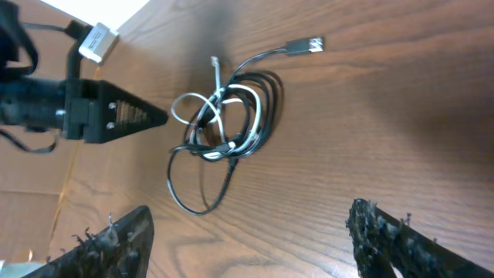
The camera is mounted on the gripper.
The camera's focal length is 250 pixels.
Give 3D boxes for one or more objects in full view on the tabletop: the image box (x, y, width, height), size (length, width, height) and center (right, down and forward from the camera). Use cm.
- black USB cable: [167, 37, 157, 179]; [24.8, 14.2, 3.1]; [-2.5, -3.4, 31.4] cm

